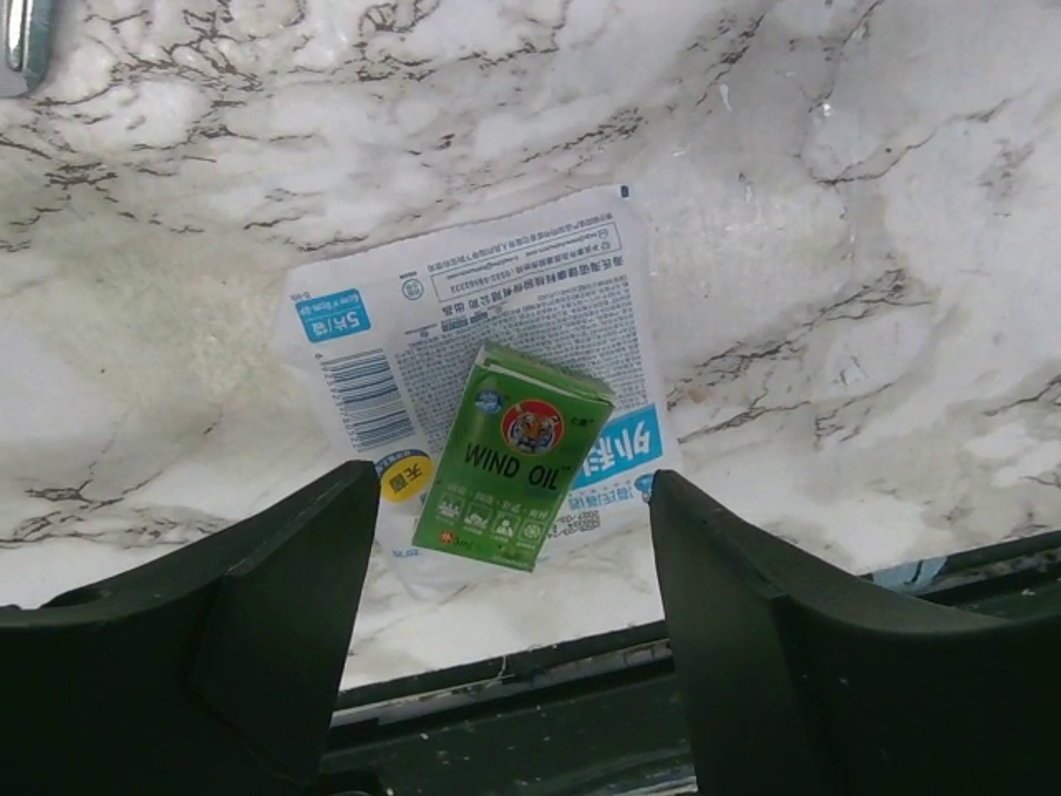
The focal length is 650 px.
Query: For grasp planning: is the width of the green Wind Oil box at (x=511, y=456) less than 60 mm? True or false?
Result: True
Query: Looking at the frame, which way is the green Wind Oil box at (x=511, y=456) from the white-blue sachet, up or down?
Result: Down
